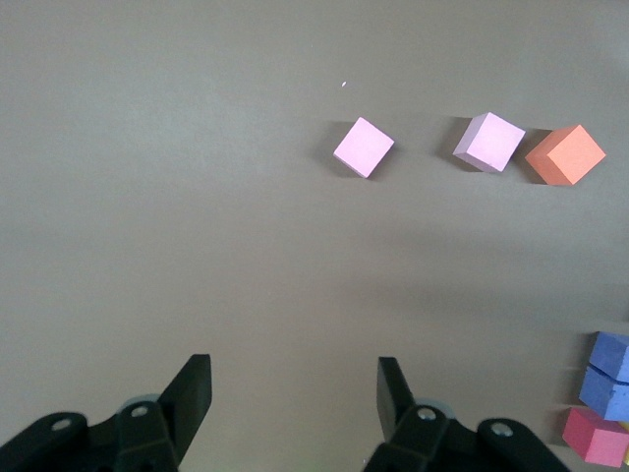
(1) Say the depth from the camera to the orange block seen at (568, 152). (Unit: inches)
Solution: 21.0 in
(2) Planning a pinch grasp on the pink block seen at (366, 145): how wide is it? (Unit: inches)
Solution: 2.3 in
